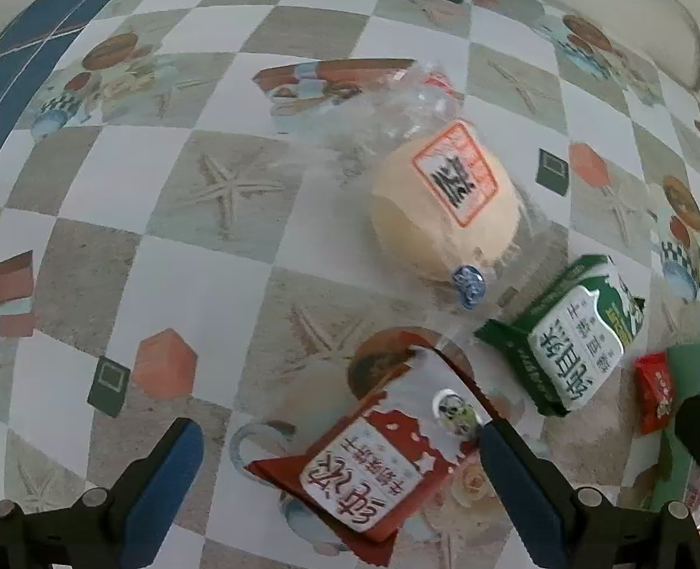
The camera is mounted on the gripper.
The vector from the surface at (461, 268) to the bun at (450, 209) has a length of 20 millimetres.
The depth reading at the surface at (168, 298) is 142 millimetres.
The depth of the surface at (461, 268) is 116 millimetres.
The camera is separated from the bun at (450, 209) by 112 millimetres.
